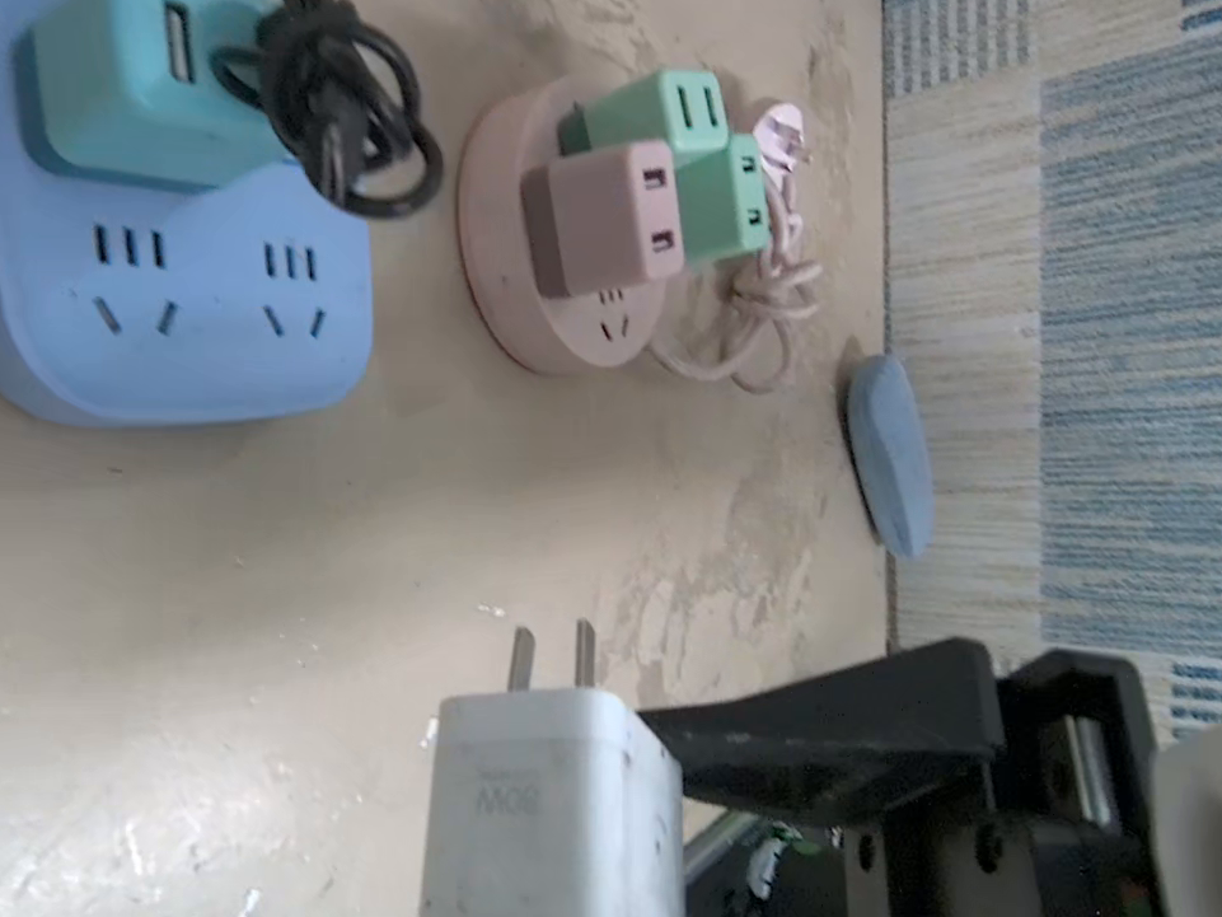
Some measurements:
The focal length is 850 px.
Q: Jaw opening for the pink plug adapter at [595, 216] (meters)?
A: 0.056 meters
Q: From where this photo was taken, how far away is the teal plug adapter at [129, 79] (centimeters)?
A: 15.7 centimeters
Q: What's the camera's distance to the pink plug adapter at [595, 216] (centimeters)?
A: 31.0 centimeters
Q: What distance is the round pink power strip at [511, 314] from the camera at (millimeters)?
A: 316 millimeters
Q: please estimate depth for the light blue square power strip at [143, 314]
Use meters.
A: 0.197 meters
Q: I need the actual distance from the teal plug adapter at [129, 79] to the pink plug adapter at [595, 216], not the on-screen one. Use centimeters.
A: 18.3 centimeters
